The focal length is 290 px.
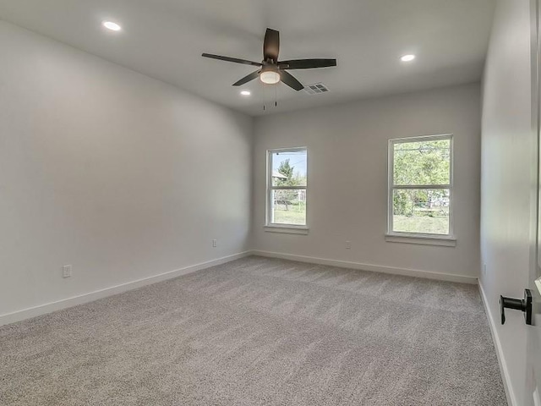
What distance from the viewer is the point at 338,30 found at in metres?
2.85

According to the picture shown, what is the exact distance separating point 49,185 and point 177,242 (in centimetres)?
181

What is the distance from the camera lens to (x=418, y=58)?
3418 mm

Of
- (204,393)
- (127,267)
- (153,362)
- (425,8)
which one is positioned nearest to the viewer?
(204,393)

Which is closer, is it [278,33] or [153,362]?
[153,362]

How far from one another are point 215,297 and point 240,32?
2909 millimetres

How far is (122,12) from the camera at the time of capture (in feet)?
8.54

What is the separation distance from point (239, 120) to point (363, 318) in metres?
4.18

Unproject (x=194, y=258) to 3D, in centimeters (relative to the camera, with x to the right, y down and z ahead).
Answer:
(-122, 89, 469)

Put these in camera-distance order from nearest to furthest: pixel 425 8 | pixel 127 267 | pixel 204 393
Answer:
pixel 204 393
pixel 425 8
pixel 127 267

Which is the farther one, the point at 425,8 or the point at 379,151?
the point at 379,151

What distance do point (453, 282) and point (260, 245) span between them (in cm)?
336

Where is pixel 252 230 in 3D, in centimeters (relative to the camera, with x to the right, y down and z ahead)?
(-38, 57, 604)

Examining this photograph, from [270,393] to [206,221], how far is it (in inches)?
134

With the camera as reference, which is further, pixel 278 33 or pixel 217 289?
pixel 217 289

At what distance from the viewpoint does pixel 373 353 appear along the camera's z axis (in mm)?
2246

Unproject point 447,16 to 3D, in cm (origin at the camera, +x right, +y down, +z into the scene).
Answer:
(160, -168, 262)

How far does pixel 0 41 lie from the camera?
105 inches

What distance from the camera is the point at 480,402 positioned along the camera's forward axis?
5.65 ft

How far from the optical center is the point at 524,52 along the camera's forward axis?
144 centimetres

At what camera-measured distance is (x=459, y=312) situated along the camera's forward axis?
3.06 meters

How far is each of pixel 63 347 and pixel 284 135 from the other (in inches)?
180

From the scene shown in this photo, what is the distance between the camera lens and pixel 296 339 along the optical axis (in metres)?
2.46
